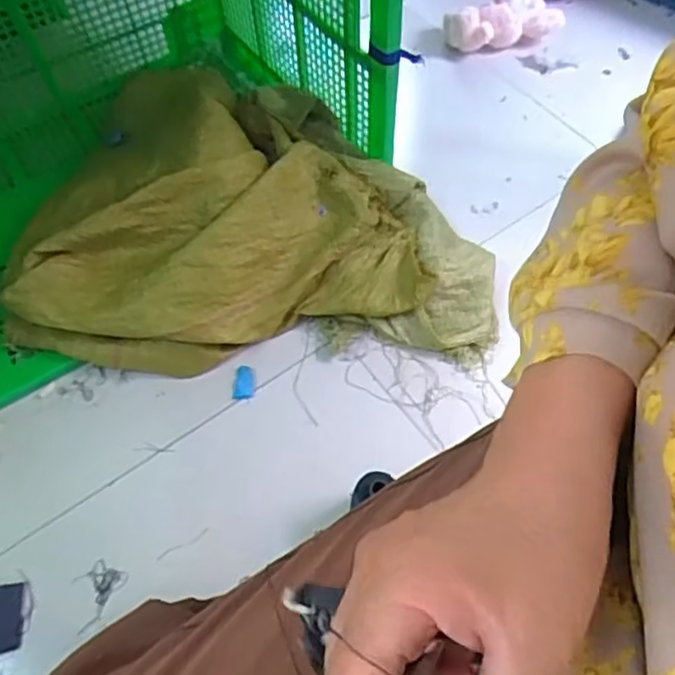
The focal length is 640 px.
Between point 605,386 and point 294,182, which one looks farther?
point 294,182

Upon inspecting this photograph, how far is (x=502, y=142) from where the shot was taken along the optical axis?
3.892ft

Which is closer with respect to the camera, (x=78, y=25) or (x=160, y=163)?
(x=160, y=163)

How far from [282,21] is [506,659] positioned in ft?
3.629

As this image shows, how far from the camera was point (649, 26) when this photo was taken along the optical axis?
1334 millimetres

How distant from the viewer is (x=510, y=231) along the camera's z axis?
42.32 inches

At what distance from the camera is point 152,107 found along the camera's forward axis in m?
1.067

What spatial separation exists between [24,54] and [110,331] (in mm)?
590

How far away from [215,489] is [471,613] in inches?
27.58

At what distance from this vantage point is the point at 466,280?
95.9 cm

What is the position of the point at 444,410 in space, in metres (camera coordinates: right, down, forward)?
(0.152, 0.102, 0.912)

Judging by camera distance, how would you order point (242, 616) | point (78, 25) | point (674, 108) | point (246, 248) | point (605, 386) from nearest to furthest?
point (605, 386) < point (674, 108) < point (242, 616) < point (246, 248) < point (78, 25)

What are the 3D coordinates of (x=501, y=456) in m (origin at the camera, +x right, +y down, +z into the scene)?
(0.063, 0.046, 0.248)

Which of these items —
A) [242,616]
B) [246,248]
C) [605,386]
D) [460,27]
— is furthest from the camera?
[460,27]

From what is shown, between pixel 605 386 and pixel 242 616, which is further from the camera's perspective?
pixel 242 616

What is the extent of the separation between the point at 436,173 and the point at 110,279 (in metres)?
0.557

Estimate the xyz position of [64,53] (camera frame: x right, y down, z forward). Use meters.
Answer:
(-0.499, -0.518, 1.173)

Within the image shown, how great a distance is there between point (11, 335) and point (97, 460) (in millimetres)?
229

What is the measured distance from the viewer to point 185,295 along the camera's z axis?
2.940ft

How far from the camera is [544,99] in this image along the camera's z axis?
4.110ft

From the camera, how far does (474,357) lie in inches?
37.38

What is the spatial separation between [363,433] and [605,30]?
102.4 cm

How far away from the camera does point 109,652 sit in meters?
0.394
